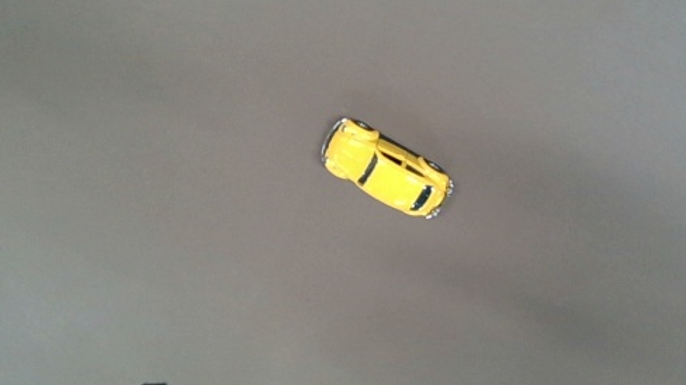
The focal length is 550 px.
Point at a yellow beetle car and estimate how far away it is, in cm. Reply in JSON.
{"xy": [392, 174], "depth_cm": 43.0}
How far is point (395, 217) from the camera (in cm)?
48.1
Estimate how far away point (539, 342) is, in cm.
51.5
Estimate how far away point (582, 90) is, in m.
0.423
